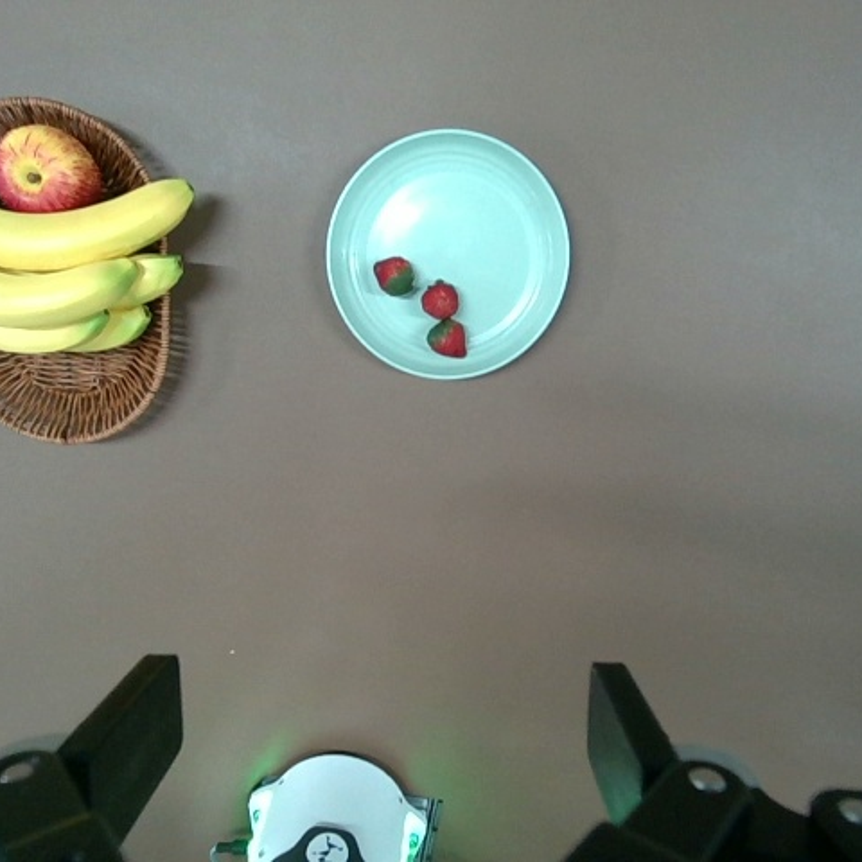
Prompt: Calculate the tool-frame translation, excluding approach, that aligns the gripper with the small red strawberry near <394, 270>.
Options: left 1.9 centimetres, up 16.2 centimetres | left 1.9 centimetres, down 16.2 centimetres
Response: left 1.9 centimetres, up 16.2 centimetres

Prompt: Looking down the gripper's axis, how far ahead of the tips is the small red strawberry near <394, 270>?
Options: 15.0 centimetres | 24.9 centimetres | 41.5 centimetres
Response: 41.5 centimetres

